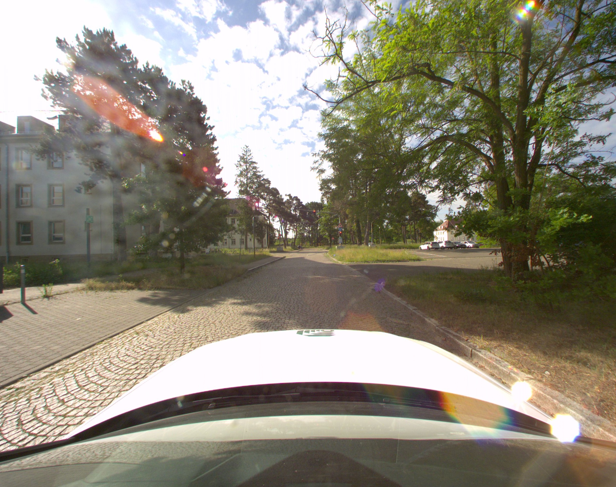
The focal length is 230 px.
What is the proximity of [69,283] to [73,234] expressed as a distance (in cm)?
1650

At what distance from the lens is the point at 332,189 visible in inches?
397

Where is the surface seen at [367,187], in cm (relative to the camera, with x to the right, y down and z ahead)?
(227, -223, 949)

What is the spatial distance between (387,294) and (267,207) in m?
50.5

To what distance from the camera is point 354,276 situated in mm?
11291

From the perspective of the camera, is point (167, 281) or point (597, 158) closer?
point (597, 158)

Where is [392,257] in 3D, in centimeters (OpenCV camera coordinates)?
(663, 125, 1914)

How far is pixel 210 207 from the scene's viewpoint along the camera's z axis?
1213 cm

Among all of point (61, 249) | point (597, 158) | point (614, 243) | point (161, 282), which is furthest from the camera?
point (61, 249)

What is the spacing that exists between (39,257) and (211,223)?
910 inches

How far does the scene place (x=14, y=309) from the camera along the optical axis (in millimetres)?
6209

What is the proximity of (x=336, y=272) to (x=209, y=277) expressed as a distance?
20.5 ft

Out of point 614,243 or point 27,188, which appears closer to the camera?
point 614,243

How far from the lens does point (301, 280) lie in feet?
31.7

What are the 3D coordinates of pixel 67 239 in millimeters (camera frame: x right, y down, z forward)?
(-23007, -273, 21688)

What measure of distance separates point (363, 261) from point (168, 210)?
44.9ft

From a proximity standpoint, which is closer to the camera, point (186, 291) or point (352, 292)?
point (352, 292)

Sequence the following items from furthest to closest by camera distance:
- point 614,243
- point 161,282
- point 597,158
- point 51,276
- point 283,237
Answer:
point 283,237 → point 51,276 → point 161,282 → point 597,158 → point 614,243

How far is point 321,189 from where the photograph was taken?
10.2m

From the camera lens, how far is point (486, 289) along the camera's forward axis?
18.1ft

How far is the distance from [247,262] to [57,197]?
21.2m

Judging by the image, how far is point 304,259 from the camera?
23062mm

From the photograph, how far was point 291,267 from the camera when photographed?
1539 cm
